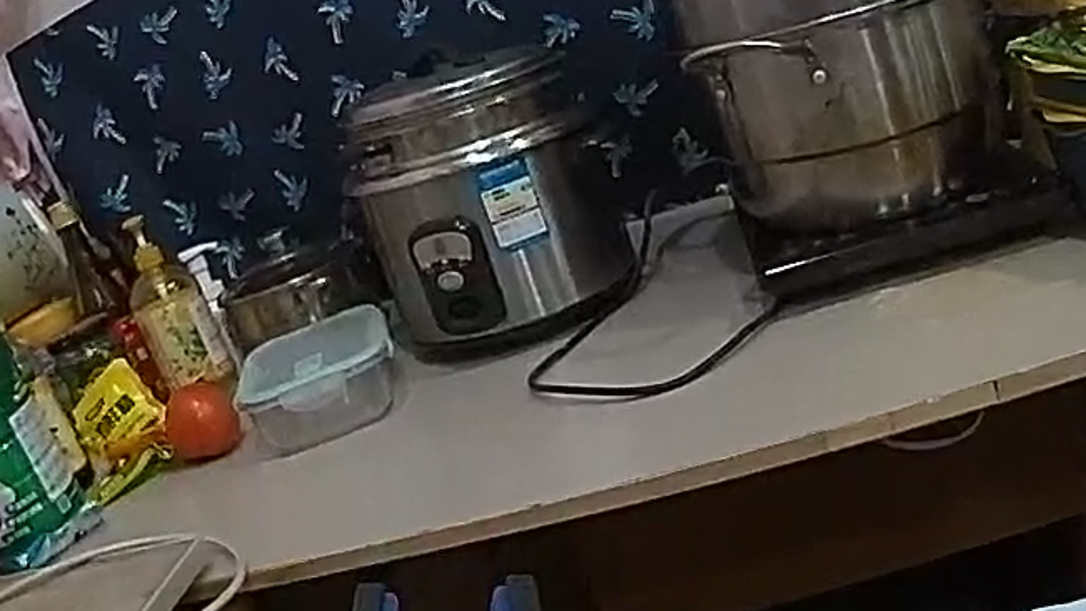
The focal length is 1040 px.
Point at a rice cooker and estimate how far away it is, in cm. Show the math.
Location: (482, 194)
Endpoints: (457, 66), (515, 339)
Apparent size = sqrt((515 - 457)^2 + (339 - 66)^2) = 279 px
Physical size: about 25.7 cm
Depth = focal length * physical size / apparent size = 1040 * 25.7 / 279 = 95.8 cm
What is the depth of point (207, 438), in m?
1.00
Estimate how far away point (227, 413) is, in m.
1.01
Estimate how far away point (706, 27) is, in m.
0.80
